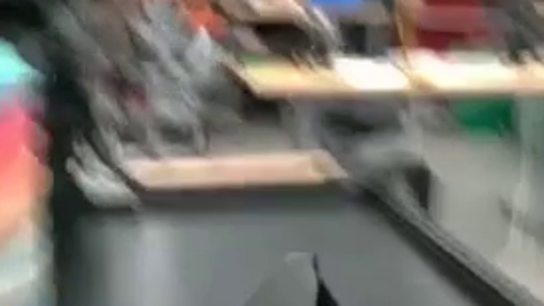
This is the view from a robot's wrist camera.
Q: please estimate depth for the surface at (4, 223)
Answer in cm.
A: approximately 28.0 centimetres
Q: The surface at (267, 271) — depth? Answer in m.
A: approximately 0.516 metres
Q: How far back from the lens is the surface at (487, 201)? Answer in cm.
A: approximately 324.9 centimetres
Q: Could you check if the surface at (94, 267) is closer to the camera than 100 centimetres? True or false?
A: true
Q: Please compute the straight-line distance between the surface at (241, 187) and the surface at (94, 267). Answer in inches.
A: approximately 9.2 inches
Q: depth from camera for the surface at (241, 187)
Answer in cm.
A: approximately 71.4 centimetres
